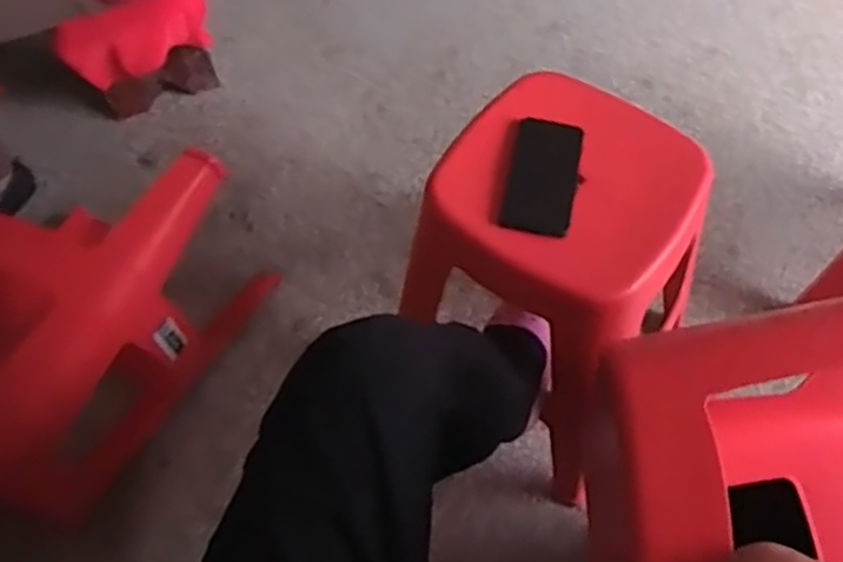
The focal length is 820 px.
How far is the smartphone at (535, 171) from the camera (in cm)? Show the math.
Edge pixels: (553, 121), (529, 233)
Physical span parallel to the image plane ≈ 13.4 cm
Apparent span = √((553 − 529)² + (233 − 121)²) = 115 px
Depth = focal length × physical span ÷ apparent span = 820 × 13.4 ÷ 115 = 95.5 cm
